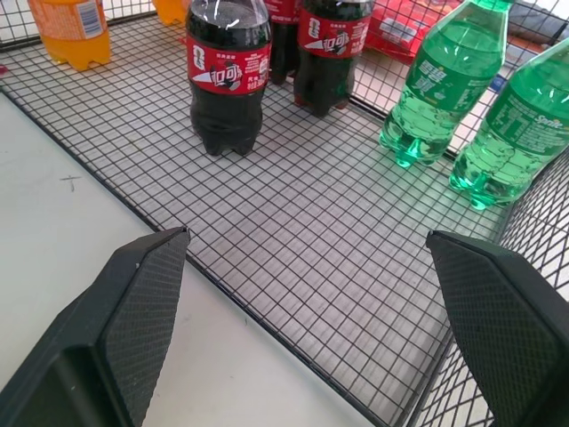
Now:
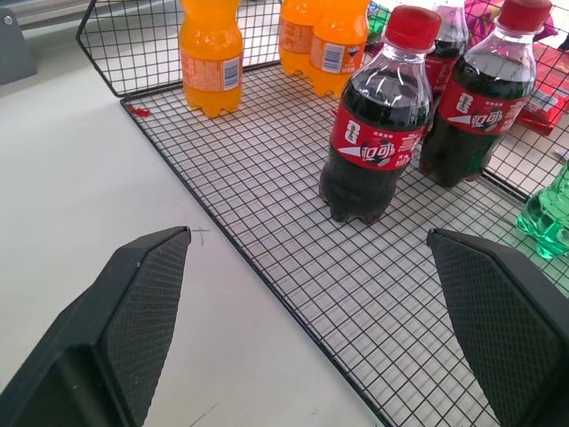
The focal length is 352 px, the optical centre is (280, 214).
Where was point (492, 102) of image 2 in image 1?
[336, 24]
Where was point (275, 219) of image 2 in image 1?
[151, 160]
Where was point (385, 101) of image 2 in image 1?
[225, 24]
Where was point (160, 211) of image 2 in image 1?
[24, 165]
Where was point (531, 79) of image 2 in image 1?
[367, 0]
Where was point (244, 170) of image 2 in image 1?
[117, 118]
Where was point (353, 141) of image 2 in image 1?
[202, 67]
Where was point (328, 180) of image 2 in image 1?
[194, 114]
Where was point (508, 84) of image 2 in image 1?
[349, 7]
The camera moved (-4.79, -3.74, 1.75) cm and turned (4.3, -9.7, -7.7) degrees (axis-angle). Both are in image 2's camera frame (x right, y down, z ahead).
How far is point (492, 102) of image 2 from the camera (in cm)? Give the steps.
Match in image 1: (336, 24)
Lens distortion: small
Without the rotation = (336, 24) rotated by (-4.3, 9.7, 7.7) degrees = (420, 62)
Disparity in x = 420 - 492 = -72 px
Pixels from centre = 420 - 280 = 140 px
Depth = (focal length * move right - pixels from centre * move ahead) / disparity = (352 * (-4.79) - 140 * 1.75) / (-72) = (-1686.08 - 245) / (-72) = -1931.08 / (-72) = 26.8 cm
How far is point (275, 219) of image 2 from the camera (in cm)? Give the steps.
Match in image 1: (151, 160)
Lens distortion: small
Without the rotation = (151, 160) rotated by (-4.3, 9.7, 7.7) degrees = (222, 177)
Disparity in x = 222 - 275 = -53 px
Pixels from centre = 222 - 280 = -58 px
Depth = (focal length * move right - pixels from centre * move ahead) / disparity = (352 * (-4.79) - (-58) * 1.75) / (-53) = (-1686.08 - (-101.5)) / (-53) = -1584.58 / (-53) = 29.9 cm
